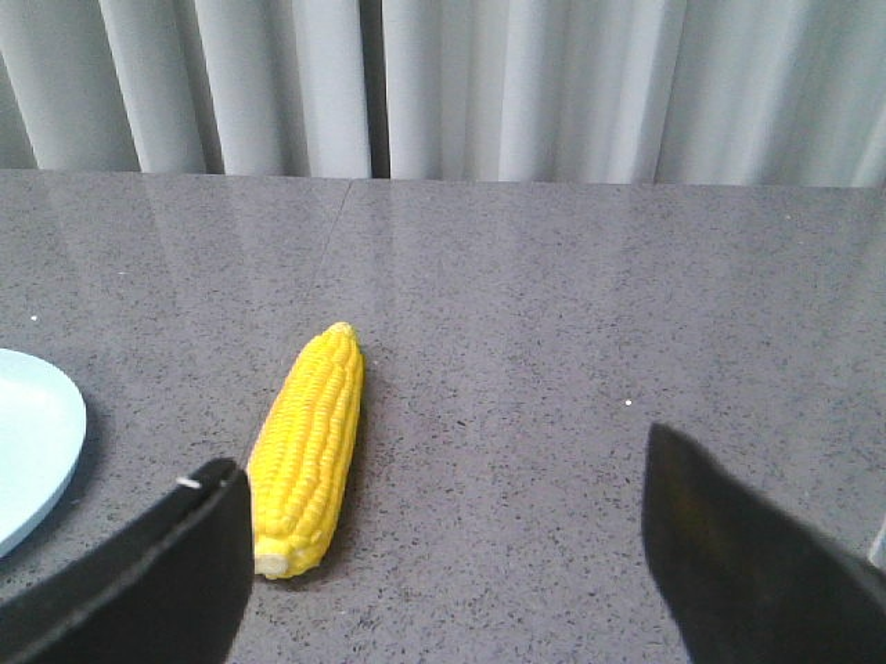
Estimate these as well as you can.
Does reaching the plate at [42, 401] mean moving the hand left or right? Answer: Pretty sure it's left.
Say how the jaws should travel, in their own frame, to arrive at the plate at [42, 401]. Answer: Move 0.243 m left, 0.122 m down and 0.268 m forward.
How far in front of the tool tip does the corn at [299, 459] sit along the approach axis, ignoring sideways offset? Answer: 0.181 m forward.
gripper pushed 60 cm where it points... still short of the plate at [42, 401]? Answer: No
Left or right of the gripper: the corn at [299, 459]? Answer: Looks like left.
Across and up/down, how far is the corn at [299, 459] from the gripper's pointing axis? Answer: The alignment correction needed for the corn at [299, 459] in the gripper's frame is 0.070 m left and 0.107 m down.
